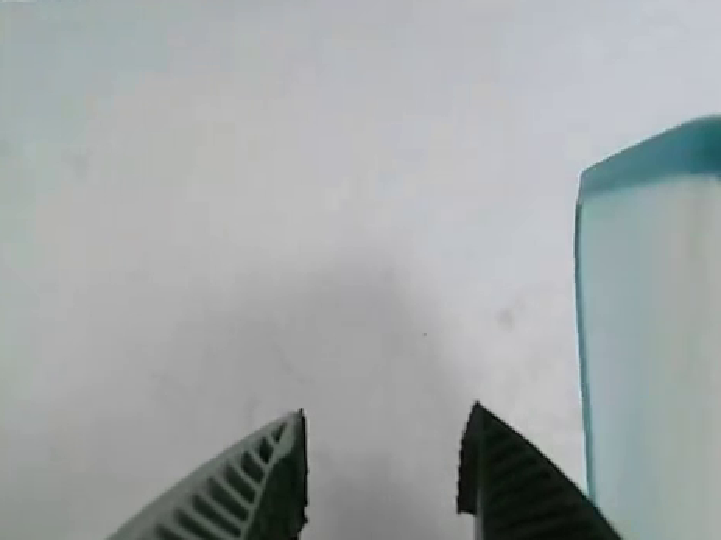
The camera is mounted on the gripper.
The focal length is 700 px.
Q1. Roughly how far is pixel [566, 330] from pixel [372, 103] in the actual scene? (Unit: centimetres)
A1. Around 17.4 centimetres, point to point.

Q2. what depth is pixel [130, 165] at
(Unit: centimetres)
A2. That's 40.9 centimetres.

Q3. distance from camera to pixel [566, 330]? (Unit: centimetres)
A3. Maybe 32.7 centimetres.

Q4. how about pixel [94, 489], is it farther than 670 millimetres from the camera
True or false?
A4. false

